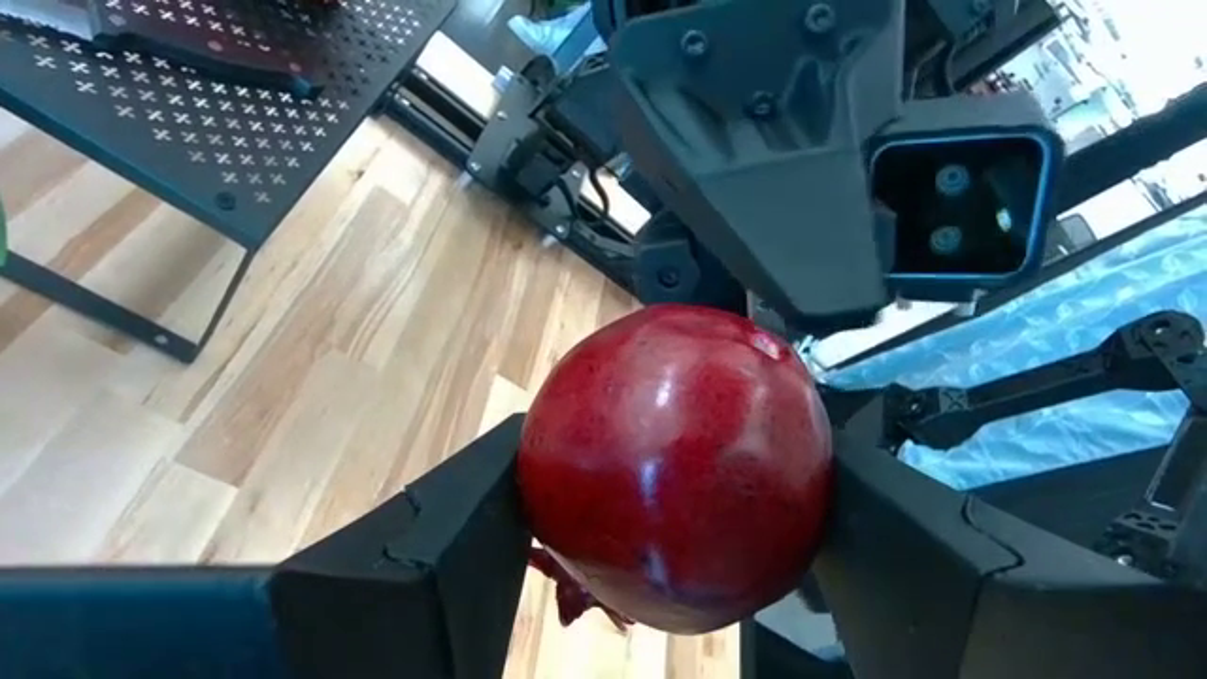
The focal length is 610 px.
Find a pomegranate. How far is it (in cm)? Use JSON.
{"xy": [674, 464], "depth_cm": 7.8}
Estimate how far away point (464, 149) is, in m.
0.61
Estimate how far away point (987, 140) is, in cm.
13.4
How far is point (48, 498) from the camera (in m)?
0.30
